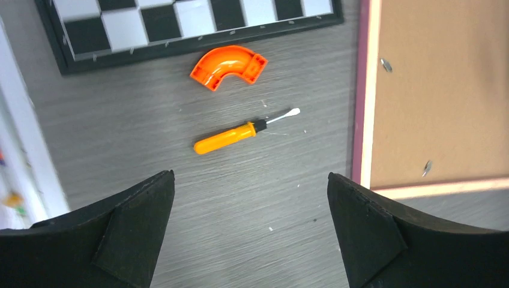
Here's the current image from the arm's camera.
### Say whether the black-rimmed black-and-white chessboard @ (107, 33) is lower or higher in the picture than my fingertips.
Higher.

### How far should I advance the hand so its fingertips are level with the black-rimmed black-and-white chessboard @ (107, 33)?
17.4 centimetres.

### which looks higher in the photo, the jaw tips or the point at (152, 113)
The point at (152, 113).

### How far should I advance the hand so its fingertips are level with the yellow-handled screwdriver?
12.8 centimetres.

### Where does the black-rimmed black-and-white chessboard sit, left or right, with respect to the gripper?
Left.

